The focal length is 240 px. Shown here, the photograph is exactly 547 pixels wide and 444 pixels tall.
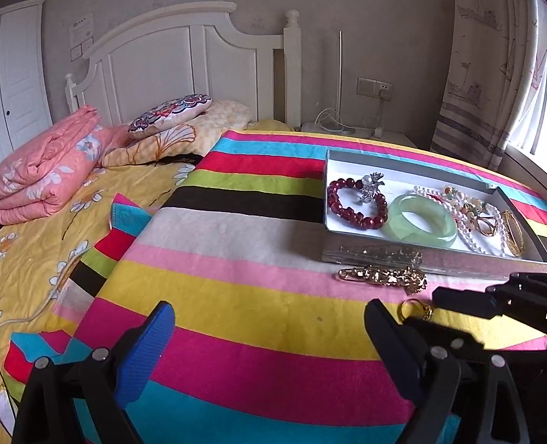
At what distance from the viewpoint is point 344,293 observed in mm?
166

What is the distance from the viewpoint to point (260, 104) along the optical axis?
1.054m

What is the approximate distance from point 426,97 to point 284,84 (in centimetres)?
68.9

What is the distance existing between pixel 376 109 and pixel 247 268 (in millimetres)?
1113

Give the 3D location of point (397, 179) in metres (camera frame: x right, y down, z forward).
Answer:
(0.169, -0.060, 0.296)

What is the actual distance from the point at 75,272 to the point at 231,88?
3.313 ft

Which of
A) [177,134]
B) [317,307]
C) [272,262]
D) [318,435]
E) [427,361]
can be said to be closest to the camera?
[427,361]

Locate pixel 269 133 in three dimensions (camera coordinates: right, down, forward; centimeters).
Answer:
(-0.8, -17.4, 45.5)

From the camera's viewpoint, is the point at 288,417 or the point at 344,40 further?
the point at 344,40

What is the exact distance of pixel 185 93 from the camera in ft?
3.449

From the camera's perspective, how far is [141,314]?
15.1 centimetres

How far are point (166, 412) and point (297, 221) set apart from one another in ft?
0.640

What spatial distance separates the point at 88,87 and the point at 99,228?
1312 mm

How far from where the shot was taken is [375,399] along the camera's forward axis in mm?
103

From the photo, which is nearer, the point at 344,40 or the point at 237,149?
the point at 237,149

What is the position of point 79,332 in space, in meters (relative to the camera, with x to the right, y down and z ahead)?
(-0.155, 0.085, 0.131)

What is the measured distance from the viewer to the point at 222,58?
930mm

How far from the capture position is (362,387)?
0.110m

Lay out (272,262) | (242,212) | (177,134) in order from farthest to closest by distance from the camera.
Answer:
(177,134)
(242,212)
(272,262)

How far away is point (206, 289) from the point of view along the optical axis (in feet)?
0.563

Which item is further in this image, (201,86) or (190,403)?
(201,86)

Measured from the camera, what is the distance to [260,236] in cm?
21.7

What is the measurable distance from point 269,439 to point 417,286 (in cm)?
14.9
